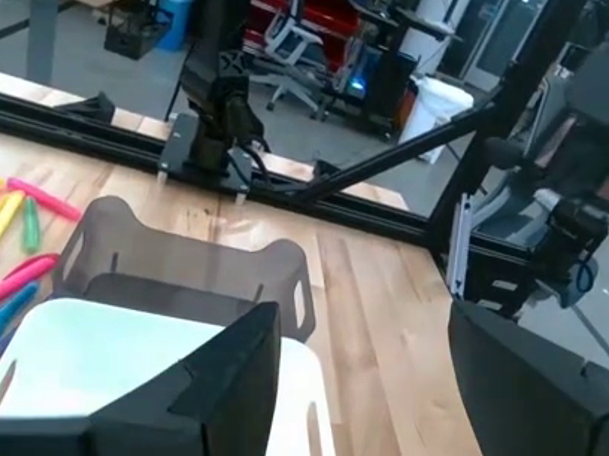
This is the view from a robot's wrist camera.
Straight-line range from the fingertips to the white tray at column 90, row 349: 28.1 centimetres.
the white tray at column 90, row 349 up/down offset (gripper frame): 12.4 centimetres down.
